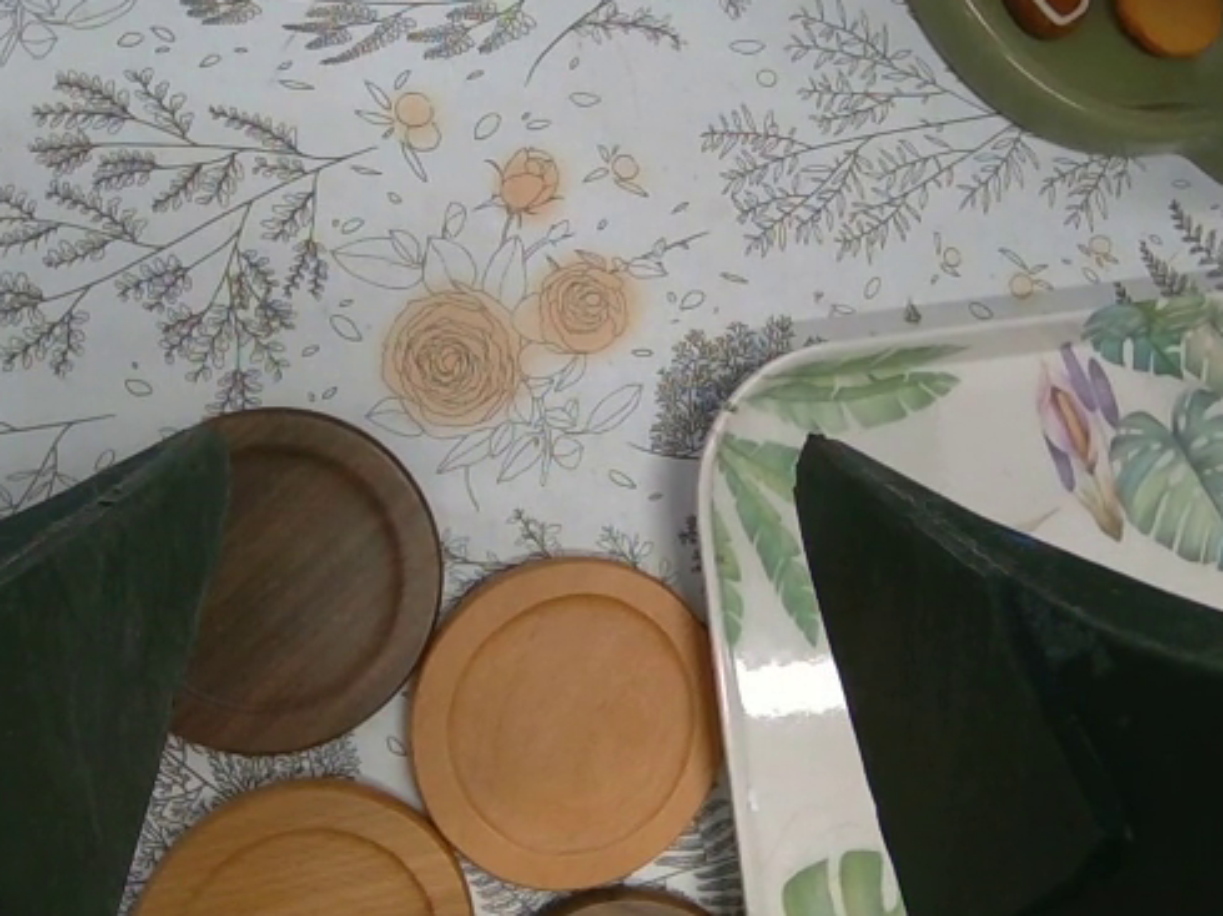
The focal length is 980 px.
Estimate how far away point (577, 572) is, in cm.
27.1
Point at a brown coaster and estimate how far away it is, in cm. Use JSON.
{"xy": [323, 605], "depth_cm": 25.8}
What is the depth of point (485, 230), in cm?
28.0
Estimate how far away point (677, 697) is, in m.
0.27
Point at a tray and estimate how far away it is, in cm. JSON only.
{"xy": [1159, 438], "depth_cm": 31.2}
